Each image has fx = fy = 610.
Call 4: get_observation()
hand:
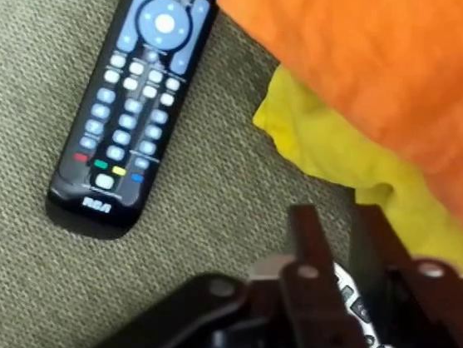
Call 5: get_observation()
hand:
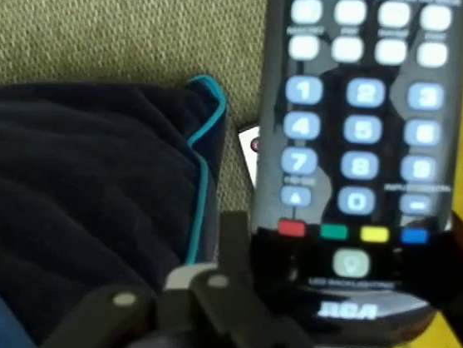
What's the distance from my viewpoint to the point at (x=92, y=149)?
238 millimetres
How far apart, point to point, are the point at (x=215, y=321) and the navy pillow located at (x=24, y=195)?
111 millimetres
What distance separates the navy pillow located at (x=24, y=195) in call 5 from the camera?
197 millimetres
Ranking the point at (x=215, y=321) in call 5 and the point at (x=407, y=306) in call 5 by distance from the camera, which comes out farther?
the point at (x=407, y=306) in call 5
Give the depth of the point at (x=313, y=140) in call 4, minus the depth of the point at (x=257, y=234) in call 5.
150 millimetres
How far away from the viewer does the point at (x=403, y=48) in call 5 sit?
138 millimetres
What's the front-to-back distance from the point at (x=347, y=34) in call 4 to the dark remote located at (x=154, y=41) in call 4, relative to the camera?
106 millimetres
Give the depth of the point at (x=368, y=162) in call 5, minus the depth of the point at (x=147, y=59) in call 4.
-171 millimetres
